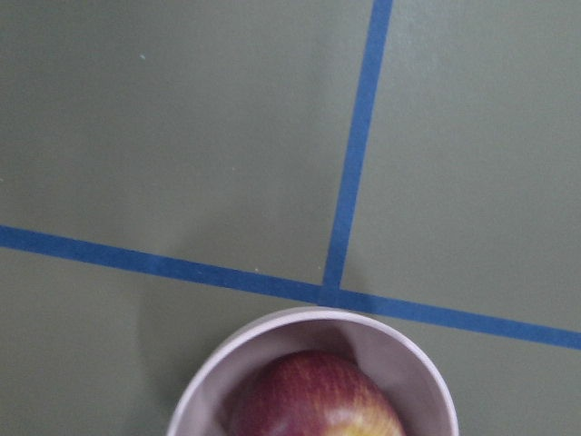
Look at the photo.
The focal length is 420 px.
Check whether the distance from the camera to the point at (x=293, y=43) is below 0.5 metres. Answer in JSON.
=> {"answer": true}
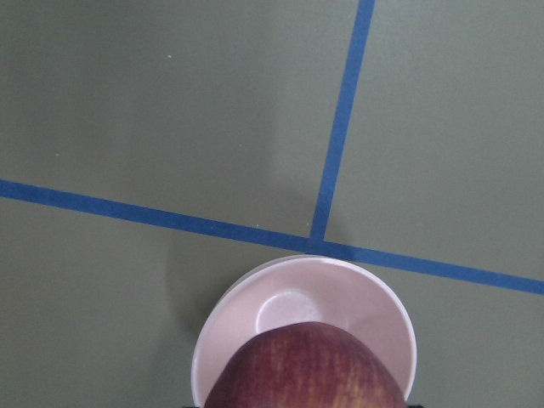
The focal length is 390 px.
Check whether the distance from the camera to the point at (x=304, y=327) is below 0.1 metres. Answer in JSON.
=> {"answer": false}
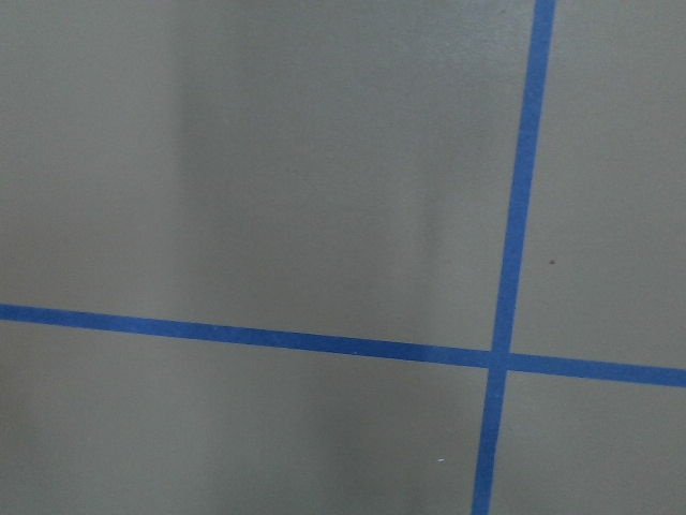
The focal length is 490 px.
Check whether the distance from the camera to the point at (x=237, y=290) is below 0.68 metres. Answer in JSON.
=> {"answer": true}
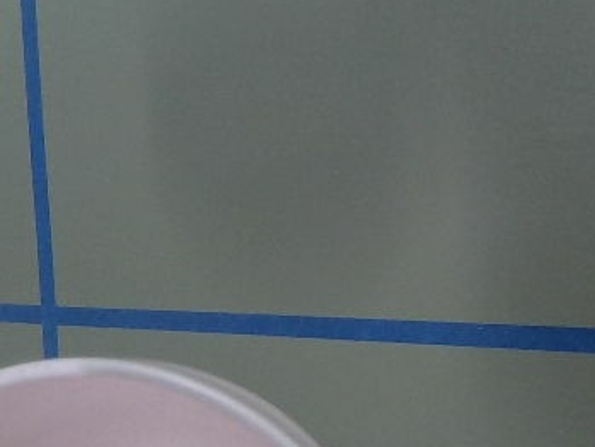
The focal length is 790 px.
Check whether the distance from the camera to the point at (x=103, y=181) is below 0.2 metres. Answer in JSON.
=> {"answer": false}
